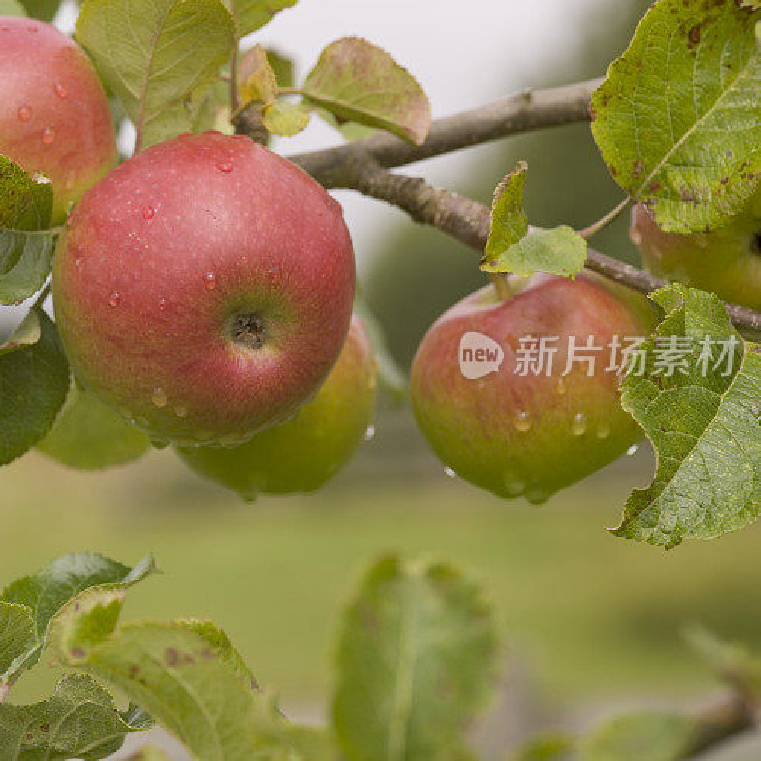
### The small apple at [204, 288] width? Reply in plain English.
That'd be about 6.6 centimeters.

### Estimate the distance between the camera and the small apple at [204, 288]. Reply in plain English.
About 39.4 centimeters.

